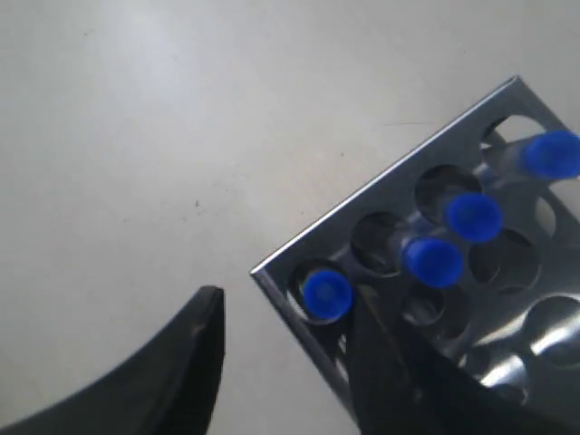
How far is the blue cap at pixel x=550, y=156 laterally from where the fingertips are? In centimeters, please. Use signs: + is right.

+6.2

